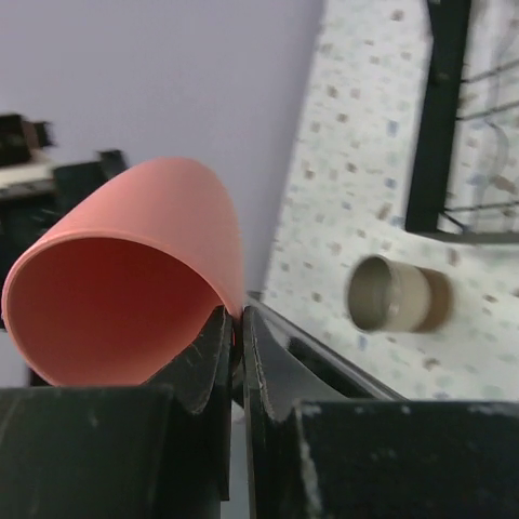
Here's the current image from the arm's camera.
Input: Suppose you list the objects from nearest to farthest relative to the camera. Is the pink cup located at 117,289 listed earlier than the tan cup located at 417,292?
Output: Yes.
Input: Of the two ends of the x-interval covering the tan cup located at 417,292 and the pink cup located at 117,289, which, right or left, is set by the tan cup located at 417,292?
Output: Right.
Input: Were the pink cup located at 117,289 swapped with the tan cup located at 417,292, would the pink cup located at 117,289 move toward the left side of the frame?
Output: No.
